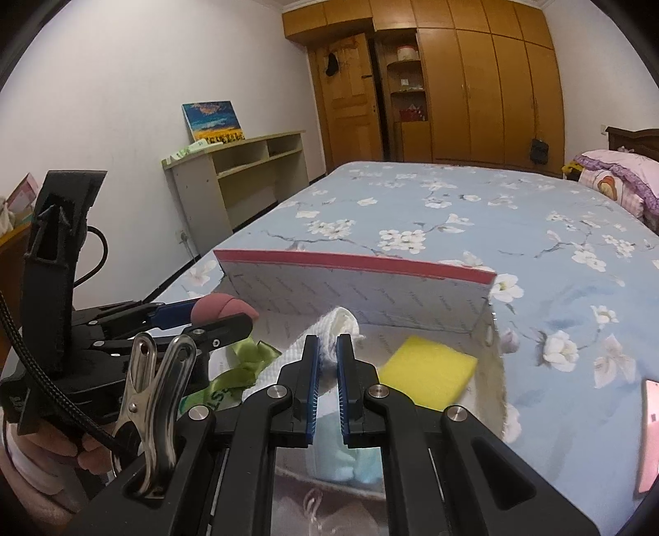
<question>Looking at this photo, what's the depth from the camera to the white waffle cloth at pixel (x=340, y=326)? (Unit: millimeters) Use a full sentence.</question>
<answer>The camera is separated from the white waffle cloth at pixel (x=340, y=326) by 138 millimeters.</answer>
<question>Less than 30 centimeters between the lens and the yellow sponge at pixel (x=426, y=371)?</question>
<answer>yes</answer>
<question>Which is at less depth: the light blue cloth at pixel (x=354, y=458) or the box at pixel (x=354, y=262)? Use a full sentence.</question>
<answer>Of the box at pixel (x=354, y=262) and the light blue cloth at pixel (x=354, y=458), the one nearer the lens is the light blue cloth.</answer>
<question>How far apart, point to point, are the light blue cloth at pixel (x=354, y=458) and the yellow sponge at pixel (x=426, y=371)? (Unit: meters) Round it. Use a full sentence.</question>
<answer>The estimated distance from the yellow sponge at pixel (x=426, y=371) to the light blue cloth at pixel (x=354, y=458) is 0.08 meters.</answer>
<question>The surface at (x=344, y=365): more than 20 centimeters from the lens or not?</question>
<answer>no</answer>
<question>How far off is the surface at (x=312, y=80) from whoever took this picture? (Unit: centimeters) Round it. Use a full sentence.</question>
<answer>Looking through the camera, the surface at (x=312, y=80) is about 263 centimeters away.</answer>
